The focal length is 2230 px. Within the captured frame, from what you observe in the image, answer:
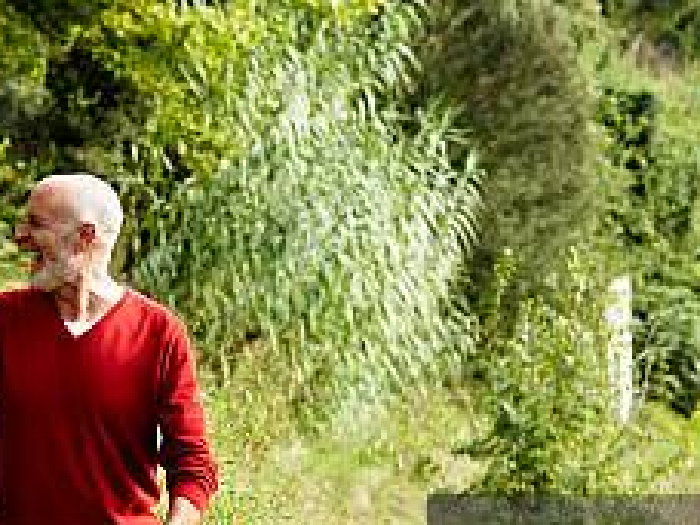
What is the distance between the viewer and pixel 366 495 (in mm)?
11046

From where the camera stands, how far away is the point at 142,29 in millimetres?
14970

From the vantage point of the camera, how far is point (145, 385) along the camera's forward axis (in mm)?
4955

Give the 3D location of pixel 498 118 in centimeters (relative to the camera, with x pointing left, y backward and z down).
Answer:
(-118, -1791, -114)

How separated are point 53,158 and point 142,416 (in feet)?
38.4

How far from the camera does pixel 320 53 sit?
51.0ft

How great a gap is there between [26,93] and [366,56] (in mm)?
2865

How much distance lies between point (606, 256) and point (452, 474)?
23.7 ft

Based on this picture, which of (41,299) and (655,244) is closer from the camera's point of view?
(41,299)

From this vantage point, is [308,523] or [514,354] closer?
[308,523]

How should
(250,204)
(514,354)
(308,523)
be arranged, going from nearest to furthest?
1. (308,523)
2. (514,354)
3. (250,204)

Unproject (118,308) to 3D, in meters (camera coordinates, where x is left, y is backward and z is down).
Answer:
(0.52, -5.01, 0.10)

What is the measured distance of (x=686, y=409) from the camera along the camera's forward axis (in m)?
19.2

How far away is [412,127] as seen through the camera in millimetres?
17534

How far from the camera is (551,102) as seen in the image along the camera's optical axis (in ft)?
59.4

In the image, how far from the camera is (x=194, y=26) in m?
14.9

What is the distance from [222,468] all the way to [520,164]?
32.8ft

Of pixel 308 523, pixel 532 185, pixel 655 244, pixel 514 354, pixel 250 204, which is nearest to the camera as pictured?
pixel 308 523

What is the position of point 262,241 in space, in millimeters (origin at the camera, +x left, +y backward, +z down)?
(566, -14437, -138)

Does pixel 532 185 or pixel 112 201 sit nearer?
pixel 112 201

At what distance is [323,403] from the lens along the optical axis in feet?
45.0

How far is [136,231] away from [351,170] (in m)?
1.49

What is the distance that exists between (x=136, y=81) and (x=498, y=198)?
11.2ft
